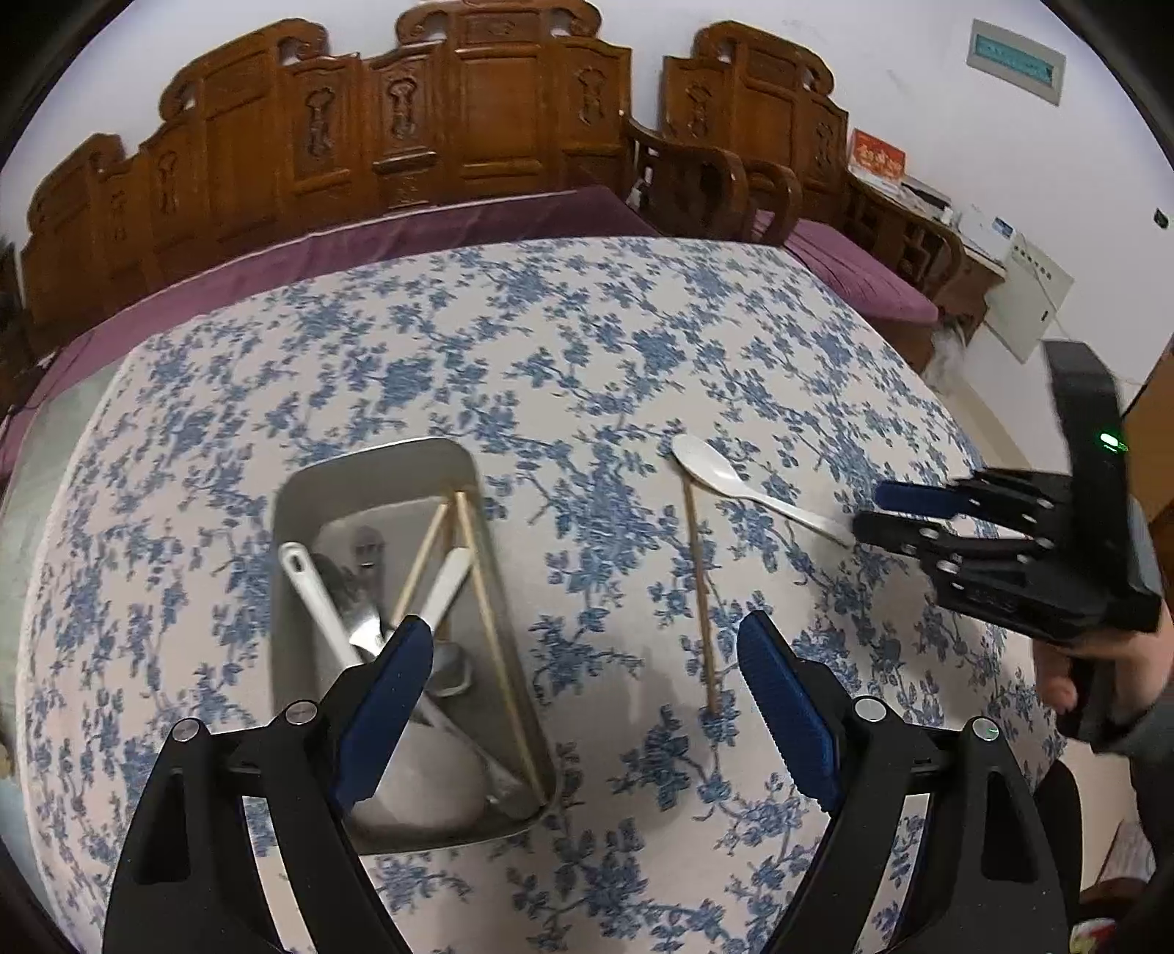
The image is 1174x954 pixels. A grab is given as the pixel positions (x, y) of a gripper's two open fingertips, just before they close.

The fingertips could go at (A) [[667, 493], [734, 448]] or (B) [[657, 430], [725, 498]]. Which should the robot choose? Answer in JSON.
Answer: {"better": "A", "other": "slips"}

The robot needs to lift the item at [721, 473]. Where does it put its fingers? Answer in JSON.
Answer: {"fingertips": [[652, 481], [735, 448]]}

